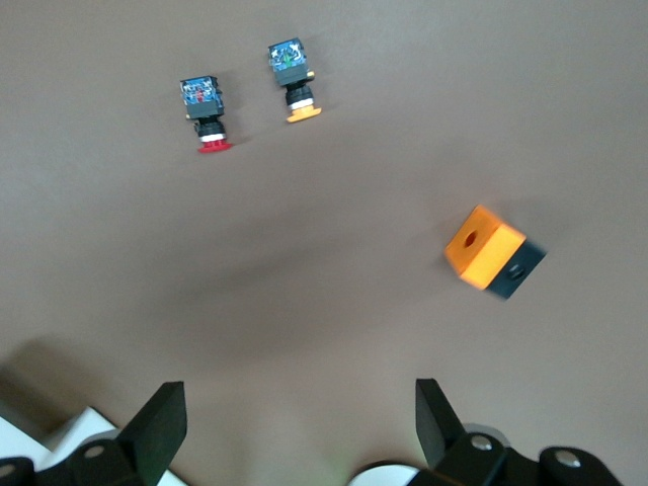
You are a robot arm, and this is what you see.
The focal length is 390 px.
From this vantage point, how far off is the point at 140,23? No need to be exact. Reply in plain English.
The distance from the camera to the point at 140,23 is 0.41 m.
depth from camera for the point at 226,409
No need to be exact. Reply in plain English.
Along the camera's viewing axis, the point at 226,409 is 0.61 m out.
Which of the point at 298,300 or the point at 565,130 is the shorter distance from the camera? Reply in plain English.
Of the point at 298,300 and the point at 565,130, the shallower in depth is the point at 565,130.
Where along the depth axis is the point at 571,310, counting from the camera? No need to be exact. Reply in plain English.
The point at 571,310 has a depth from the camera of 0.54 m.
